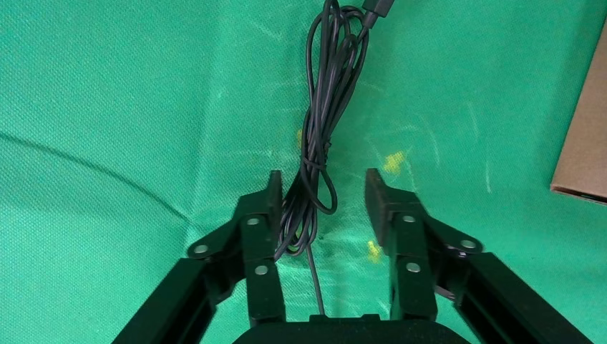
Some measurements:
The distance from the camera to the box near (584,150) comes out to 7.9 inches.
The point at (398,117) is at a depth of 7.3 inches.
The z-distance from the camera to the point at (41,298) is 6.5 inches.
